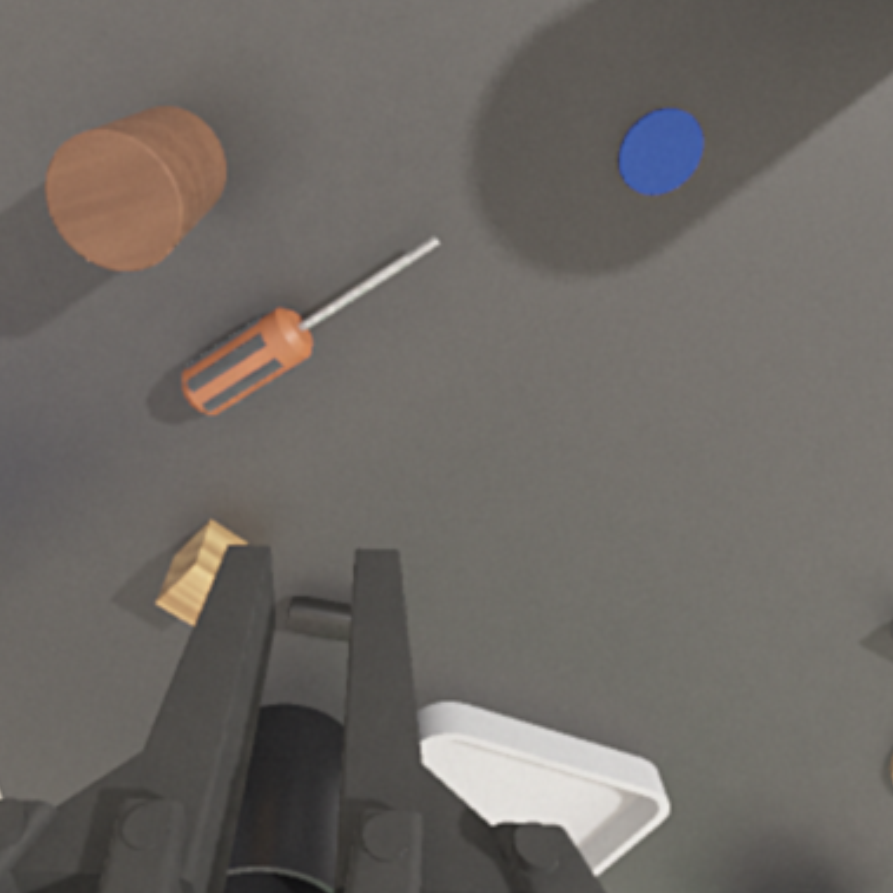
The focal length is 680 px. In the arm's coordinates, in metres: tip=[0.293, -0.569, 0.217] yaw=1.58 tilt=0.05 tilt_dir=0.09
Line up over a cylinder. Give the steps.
Cylinder: pixel (135, 187)
Spot straight below the gripper: (349, 305)
Offset right in the picture ~ -0.050 m
Offset up in the picture ~ 0.049 m
Picture right, in the arm's axes = (cos(yaw), sin(yaw)) = (cos(1.58), sin(1.58)) = (-0.009, 1.000)
Picture up, in the arm's axes = (-sin(yaw), cos(yaw)) = (-1.000, -0.009)
Move = offset right * picture right + offset up * picture up = -0.050 * (-0.009, 1.000) + 0.049 * (-1.000, -0.009) = (-0.049, -0.050) m
Target = tip + move = (0.293, -0.569) + (-0.049, -0.050) = (0.244, -0.619) m
Distance to move = sqrt((-0.049)**2 + (-0.050)**2) = 0.070 m
Already lined up (within 0.02 m)? 0.070 >= 0.02, so no
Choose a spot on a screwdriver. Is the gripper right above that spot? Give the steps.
Screwdriver: pixel (265, 349)
Spot straight below the gripper: (349, 305)
Offset right in the picture ~ -0.027 m
Offset up in the picture ~ -0.010 m
Picture right, in the arm's axes = (cos(yaw), sin(yaw)) = (cos(1.58), sin(1.58)) = (-0.009, 1.000)
Picture up, in the arm's axes = (-sin(yaw), cos(yaw)) = (-1.000, -0.009)
Move = offset right * picture right + offset up * picture up = -0.027 * (-0.009, 1.000) + (-0.010) * (-1.000, -0.009) = (0.010, -0.027) m
Target = tip + move = (0.293, -0.569) + (0.010, -0.027) = (0.303, -0.596) m
Distance to move = sqrt(0.010**2 + (-0.027)**2) = 0.029 m
Lined up (within 0.02 m)? 0.029 >= 0.02, so no
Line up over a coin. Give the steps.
Coin: pixel (660, 151)
Spot straight below the gripper: (349, 305)
Offset right in the picture ~ 0.094 m
Offset up in the picture ~ 0.051 m
Picture right, in the arm's axes = (cos(yaw), sin(yaw)) = (cos(1.58), sin(1.58)) = (-0.009, 1.000)
Picture up, in the arm's axes = (-sin(yaw), cos(yaw)) = (-1.000, -0.009)
Move = offset right * picture right + offset up * picture up = 0.094 * (-0.009, 1.000) + 0.051 * (-1.000, -0.009) = (-0.052, 0.094) m
Target = tip + move = (0.293, -0.569) + (-0.052, 0.094) = (0.241, -0.475) m
Distance to move = sqrt((-0.052)**2 + 0.094**2) = 0.107 m
Already lined up (within 0.02 m)? 0.107 >= 0.02, so no
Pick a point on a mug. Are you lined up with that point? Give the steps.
Mug: pixel (286, 830)
Spot straight below the gripper: (349, 305)
Offset right in the picture ~ -0.023 m
Offset up in the picture ~ -0.218 m
Picture right, in the arm's axes = (cos(yaw), sin(yaw)) = (cos(1.58), sin(1.58)) = (-0.009, 1.000)
Picture up, in the arm's axes = (-sin(yaw), cos(yaw)) = (-1.000, -0.009)
Move = offset right * picture right + offset up * picture up = -0.023 * (-0.009, 1.000) + (-0.218) * (-1.000, -0.009) = (0.218, -0.021) m
Target = tip + move = (0.293, -0.569) + (0.218, -0.021) = (0.511, -0.590) m
Distance to move = sqrt(0.218**2 + (-0.021)**2) = 0.219 m
Lined up (within 0.02 m)? 0.219 >= 0.02, so no
